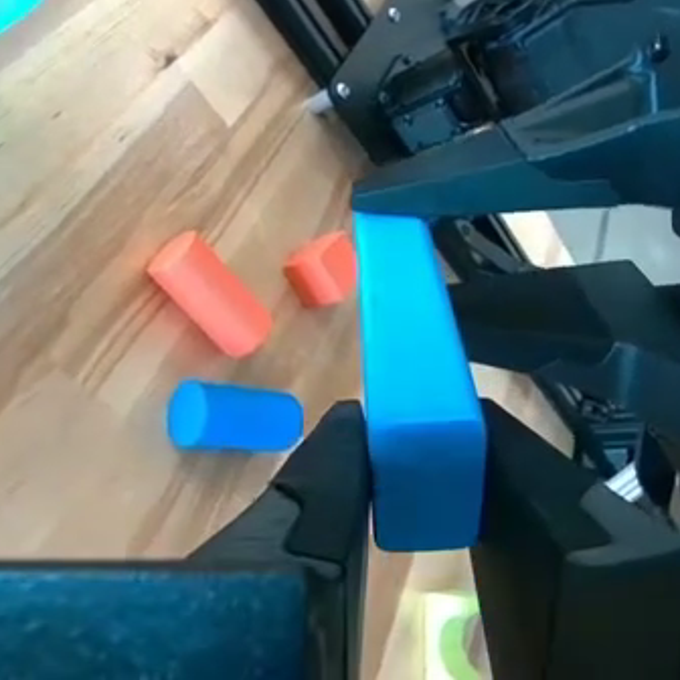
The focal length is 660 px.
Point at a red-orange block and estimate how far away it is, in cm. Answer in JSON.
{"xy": [322, 262], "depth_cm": 36.6}
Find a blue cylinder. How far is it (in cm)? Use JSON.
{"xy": [223, 415], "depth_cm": 29.8}
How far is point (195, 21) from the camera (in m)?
0.360
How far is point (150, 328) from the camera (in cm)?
30.8
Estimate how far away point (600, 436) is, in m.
0.620
